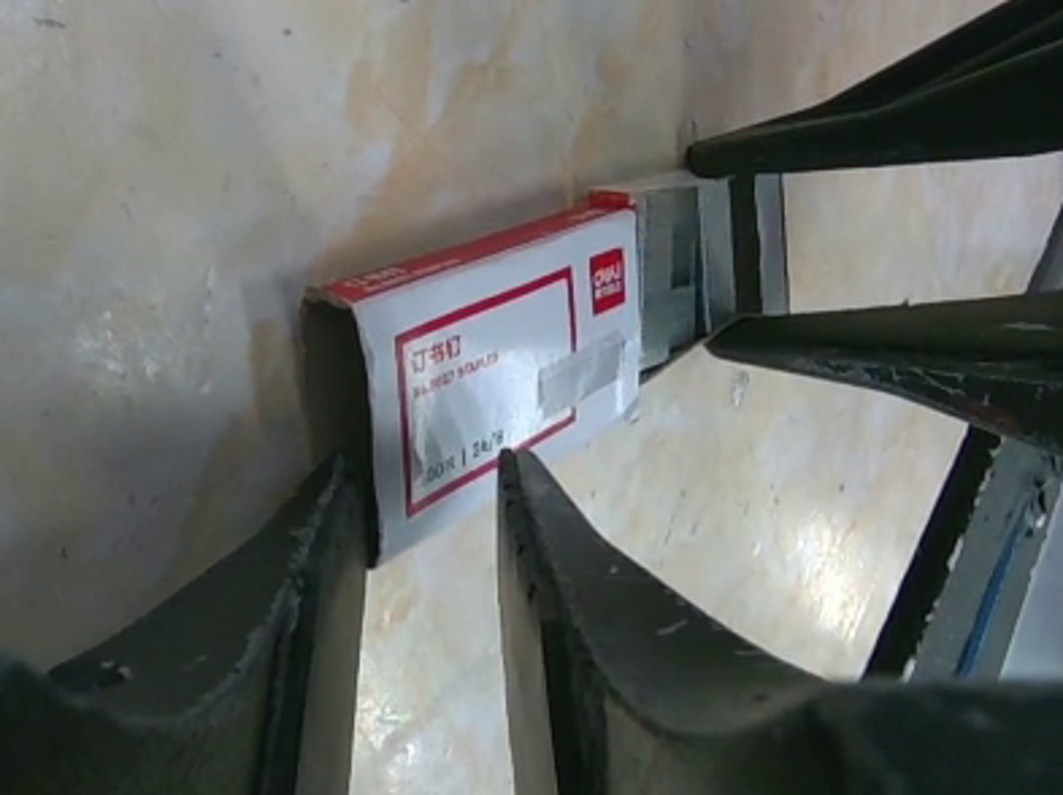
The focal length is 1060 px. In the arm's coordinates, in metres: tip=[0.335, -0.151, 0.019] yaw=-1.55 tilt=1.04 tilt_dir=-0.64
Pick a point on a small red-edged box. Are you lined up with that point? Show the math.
Small red-edged box: at (455, 355)
Where the gripper would land if lowered straight down: (428, 477)
Offset right in the picture ≈ 0.004 m
Offset up in the picture ≈ 0.017 m
Picture right, in the arm's axes = (cos(yaw), sin(yaw)) = (cos(-1.55), sin(-1.55)) = (0.021, -1.000)
Picture up, in the arm's axes = (-sin(yaw), cos(yaw)) = (1.000, 0.021)
Move = offset right × picture right + offset up × picture up = 0.004 × (0.021, -1.000) + 0.017 × (1.000, 0.021) = (0.017, -0.004) m
Goal = tip + move = (0.335, -0.151) + (0.017, -0.004) = (0.352, -0.155) m
Length of the move = √(0.017² + (-0.004)²) = 0.017 m
Lined up (within 0.02 m)? 0.017 < 0.02, so yes
